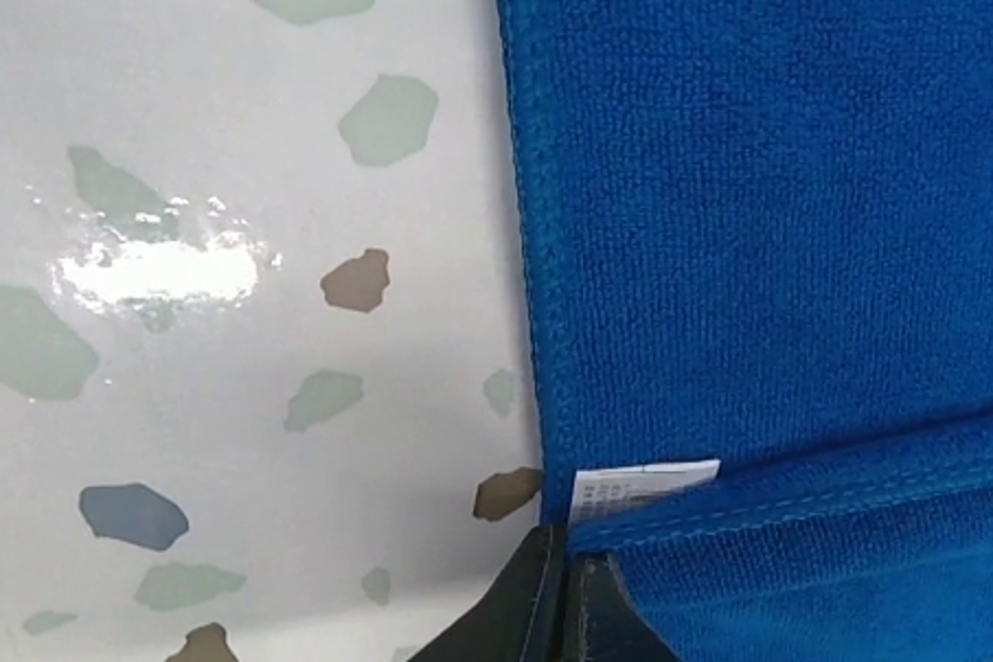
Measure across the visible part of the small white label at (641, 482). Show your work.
Real size ≈ 2.6 cm
Edge pixels: (572, 498), (718, 465)
Apparent size = √((718 − 572)² + (498 − 465)²) = 150 px
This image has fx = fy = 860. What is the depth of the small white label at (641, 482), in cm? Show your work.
Depth = focal length × real size ÷ apparent size = 860 × 2.6 ÷ 150 = 14.9 cm
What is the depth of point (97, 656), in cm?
14.4
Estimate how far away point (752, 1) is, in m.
0.117
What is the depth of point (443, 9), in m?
0.111
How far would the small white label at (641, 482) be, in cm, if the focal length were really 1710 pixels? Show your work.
Depth = focal length × real size ÷ apparent size = 1710 × 2.6 ÷ 150 = 29.6 cm
